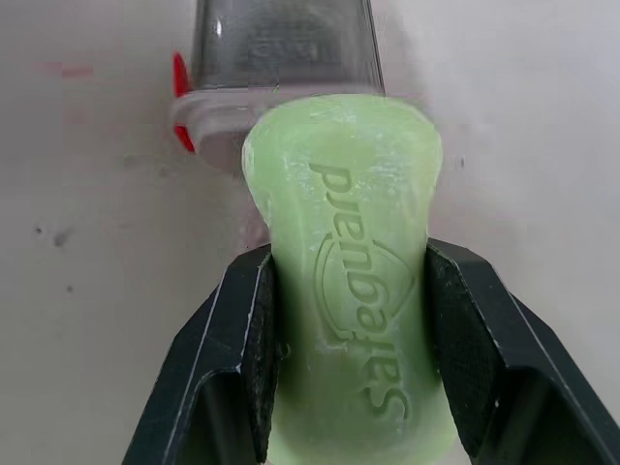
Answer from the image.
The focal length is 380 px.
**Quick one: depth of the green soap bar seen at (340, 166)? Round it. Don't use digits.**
Eight centimetres

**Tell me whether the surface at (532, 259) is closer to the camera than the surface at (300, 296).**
No

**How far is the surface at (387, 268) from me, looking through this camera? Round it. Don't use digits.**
Eight centimetres

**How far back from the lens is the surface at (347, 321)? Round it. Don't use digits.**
Eight centimetres

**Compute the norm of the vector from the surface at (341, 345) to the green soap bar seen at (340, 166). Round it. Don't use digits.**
Four centimetres

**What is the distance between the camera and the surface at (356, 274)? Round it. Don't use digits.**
Eight centimetres

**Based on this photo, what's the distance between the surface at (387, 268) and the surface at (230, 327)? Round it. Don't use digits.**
Three centimetres

